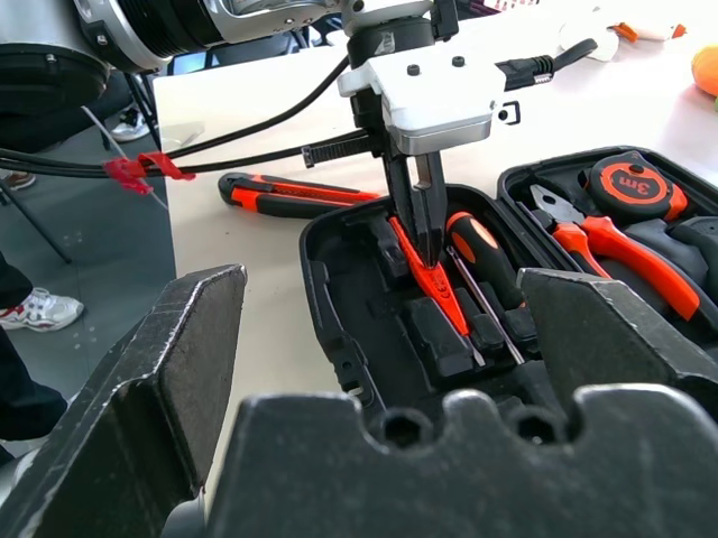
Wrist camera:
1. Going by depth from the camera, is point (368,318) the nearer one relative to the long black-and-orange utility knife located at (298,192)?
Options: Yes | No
Yes
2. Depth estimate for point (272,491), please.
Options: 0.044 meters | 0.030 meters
0.044 meters
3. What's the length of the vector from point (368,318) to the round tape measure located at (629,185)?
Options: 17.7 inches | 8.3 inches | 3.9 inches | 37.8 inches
8.3 inches
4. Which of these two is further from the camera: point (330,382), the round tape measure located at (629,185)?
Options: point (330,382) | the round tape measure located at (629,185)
the round tape measure located at (629,185)
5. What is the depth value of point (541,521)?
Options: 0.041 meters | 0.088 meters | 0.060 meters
0.041 meters
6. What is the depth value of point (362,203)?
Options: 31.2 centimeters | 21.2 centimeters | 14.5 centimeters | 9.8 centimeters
31.2 centimeters
